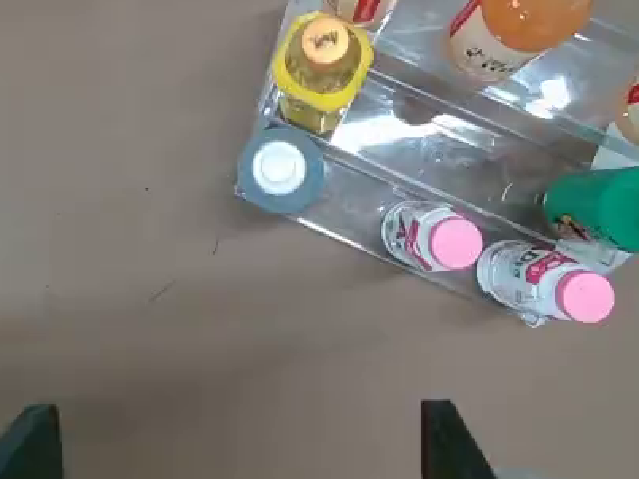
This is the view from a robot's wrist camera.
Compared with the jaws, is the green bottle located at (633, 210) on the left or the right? Right
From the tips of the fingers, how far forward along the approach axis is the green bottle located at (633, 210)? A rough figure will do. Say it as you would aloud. Twenty-eight centimetres
